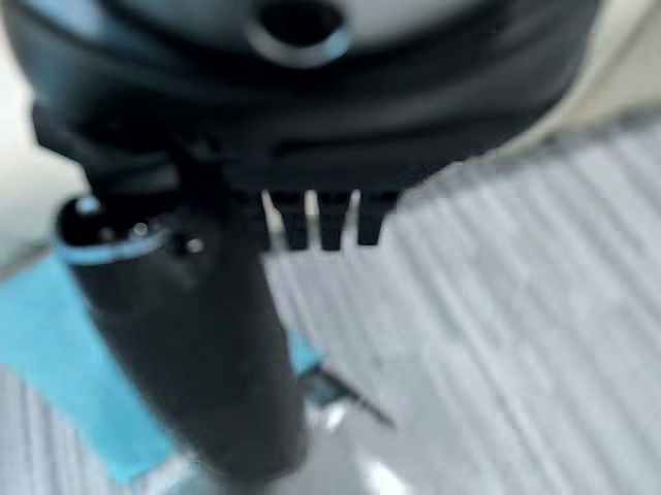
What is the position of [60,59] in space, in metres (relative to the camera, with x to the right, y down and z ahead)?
(-0.038, -0.029, 0.044)

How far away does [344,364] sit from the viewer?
59.7cm

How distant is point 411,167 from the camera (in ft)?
0.21

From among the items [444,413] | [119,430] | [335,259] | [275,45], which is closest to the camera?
[275,45]

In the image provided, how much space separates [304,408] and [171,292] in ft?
0.36

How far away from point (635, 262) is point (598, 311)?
0.500 feet

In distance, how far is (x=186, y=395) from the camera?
0.09 meters

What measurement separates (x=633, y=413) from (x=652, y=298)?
0.23 metres

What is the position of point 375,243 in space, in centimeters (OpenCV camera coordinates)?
(2.0, -0.7, 13.7)

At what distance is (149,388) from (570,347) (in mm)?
722

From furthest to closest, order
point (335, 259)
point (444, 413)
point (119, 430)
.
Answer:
point (335, 259) > point (444, 413) > point (119, 430)

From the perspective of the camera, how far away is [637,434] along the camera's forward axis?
1.701 ft

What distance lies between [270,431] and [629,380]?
72.5 centimetres

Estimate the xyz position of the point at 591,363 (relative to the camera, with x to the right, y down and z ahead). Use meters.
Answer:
(0.483, 0.193, 0.570)

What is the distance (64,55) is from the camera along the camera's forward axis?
0.141 feet

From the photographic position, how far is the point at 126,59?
4.3 centimetres

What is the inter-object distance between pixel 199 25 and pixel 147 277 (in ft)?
0.16

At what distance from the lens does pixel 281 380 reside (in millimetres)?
116

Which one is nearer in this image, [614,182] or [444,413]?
[444,413]

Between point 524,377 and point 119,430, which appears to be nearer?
point 119,430

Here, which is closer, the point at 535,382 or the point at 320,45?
the point at 320,45

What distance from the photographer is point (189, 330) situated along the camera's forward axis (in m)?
0.08

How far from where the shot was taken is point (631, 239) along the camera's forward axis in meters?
0.66
